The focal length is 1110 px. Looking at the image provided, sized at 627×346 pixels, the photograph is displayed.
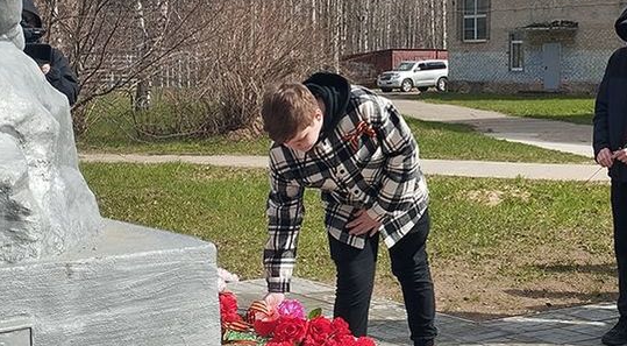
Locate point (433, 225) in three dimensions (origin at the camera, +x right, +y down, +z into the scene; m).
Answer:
(1.19, 0.52, 11.06)

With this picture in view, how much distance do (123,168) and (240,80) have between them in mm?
4985

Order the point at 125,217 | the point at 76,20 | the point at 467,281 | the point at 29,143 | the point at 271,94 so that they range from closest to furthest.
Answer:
the point at 29,143 → the point at 271,94 → the point at 467,281 → the point at 125,217 → the point at 76,20

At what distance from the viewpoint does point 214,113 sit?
66.7ft

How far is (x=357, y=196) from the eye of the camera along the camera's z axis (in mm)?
4796

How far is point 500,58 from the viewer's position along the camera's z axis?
134ft

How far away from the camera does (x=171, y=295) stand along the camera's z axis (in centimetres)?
345

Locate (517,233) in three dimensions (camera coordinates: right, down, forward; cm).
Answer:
(194, 58, 1054)

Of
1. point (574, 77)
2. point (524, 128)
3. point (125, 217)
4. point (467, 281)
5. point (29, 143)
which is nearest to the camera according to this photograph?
point (29, 143)

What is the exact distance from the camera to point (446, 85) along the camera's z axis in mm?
44827

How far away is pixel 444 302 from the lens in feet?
25.4

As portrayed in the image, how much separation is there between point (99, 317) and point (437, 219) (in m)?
8.20

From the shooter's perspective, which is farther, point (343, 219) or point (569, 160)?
point (569, 160)

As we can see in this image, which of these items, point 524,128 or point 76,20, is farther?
point 524,128

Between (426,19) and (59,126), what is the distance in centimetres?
5682

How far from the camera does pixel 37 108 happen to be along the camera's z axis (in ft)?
11.8

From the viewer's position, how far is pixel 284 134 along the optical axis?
4.27 m

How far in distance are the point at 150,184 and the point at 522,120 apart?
15.2m

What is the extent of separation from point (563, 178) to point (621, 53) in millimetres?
8296

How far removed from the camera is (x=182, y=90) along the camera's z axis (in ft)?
65.0

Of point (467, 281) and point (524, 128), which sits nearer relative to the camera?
point (467, 281)

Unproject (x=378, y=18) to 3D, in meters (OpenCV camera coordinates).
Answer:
(3.44, -8.19, 58.55)

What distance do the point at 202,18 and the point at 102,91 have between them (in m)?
2.20
